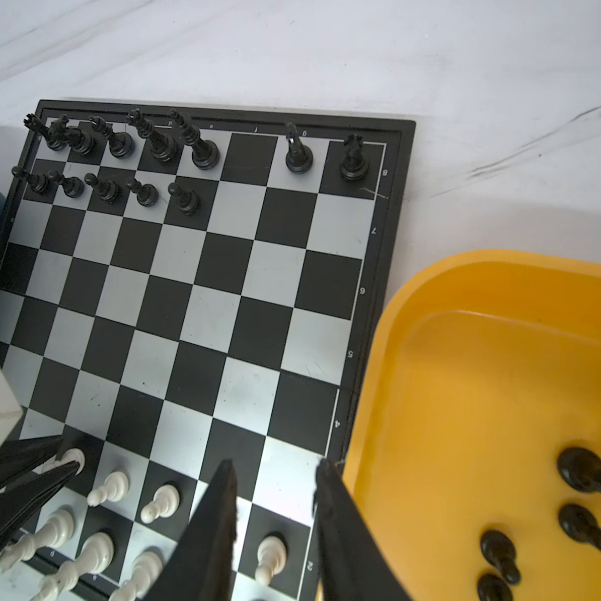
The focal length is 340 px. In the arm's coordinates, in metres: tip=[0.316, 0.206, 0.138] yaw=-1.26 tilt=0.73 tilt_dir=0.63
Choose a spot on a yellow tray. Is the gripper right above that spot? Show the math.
Yellow tray: pixel (531, 355)
Where the gripper would land: (317, 420)
Error right in the picture ≈ 0.118 m
Error up in the picture ≈ 0.034 m
Picture right, in the arm's axes = (cos(yaw), sin(yaw)) = (cos(-1.26), sin(-1.26)) = (0.306, -0.952)
Picture up, in the arm's axes = (-sin(yaw), cos(yaw)) = (0.952, 0.306)
Move = error right × picture right + error up × picture up = 0.118 × (0.306, -0.952) + 0.034 × (0.952, 0.306) = (0.068, -0.102) m
Target = tip + move = (0.316, 0.206) + (0.068, -0.102) = (0.384, 0.104) m
Distance to move = √(0.068² + (-0.102)²) = 0.123 m
Lined up (within 0.02 m)? 0.123 ≥ 0.02, so no
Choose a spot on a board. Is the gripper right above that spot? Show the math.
Board: pixel (175, 336)
Where the gripper would land: (317, 420)
Error right in the picture ≈ -0.093 m
Error up in the picture ≈ 0.047 m
Picture right, in the arm's axes = (cos(yaw), sin(yaw)) = (cos(-1.26), sin(-1.26)) = (0.306, -0.952)
Picture up, in the arm's axes = (-sin(yaw), cos(yaw)) = (0.952, 0.306)
Move = error right × picture right + error up × picture up = -0.093 × (0.306, -0.952) + 0.047 × (0.952, 0.306) = (0.016, 0.103) m
Target = tip + move = (0.316, 0.206) + (0.016, 0.103) = (0.332, 0.309) m
Distance to move = √(0.016² + 0.103²) = 0.104 m
Lined up (within 0.02 m)? 0.104 ≥ 0.02, so no
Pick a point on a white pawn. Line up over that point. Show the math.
White pawn: pixel (55, 531)
Where the gripper would land: (317, 420)
Error right in the picture ≈ -0.166 m
Error up in the picture ≈ -0.066 m
Picture right, in the arm's axes = (cos(yaw), sin(yaw)) = (cos(-1.26), sin(-1.26)) = (0.306, -0.952)
Picture up, in the arm's axes = (-sin(yaw), cos(yaw)) = (0.952, 0.306)
Move = error right × picture right + error up × picture up = -0.166 × (0.306, -0.952) + (-0.066) × (0.952, 0.306) = (-0.114, 0.138) m
Target = tip + move = (0.316, 0.206) + (-0.114, 0.138) = (0.202, 0.344) m
Distance to move = √((-0.114)² + 0.138²) = 0.179 m
Already lined up (within 0.02 m)? 0.179 ≥ 0.02, so no
